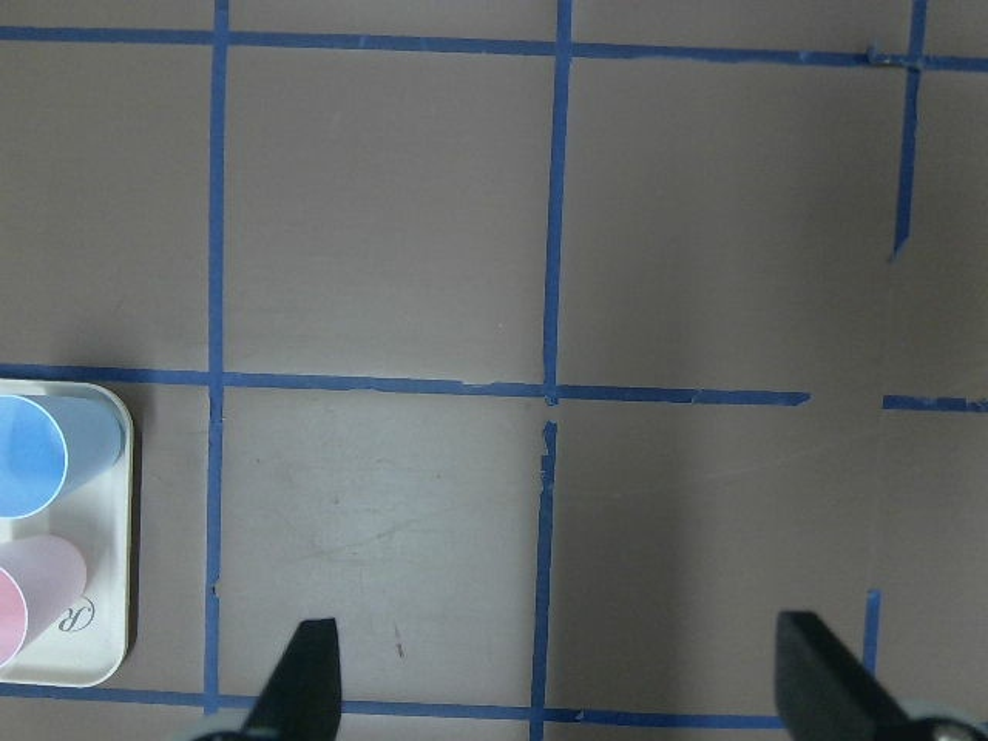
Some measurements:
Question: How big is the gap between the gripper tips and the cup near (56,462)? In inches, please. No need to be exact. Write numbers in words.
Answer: Seventeen inches

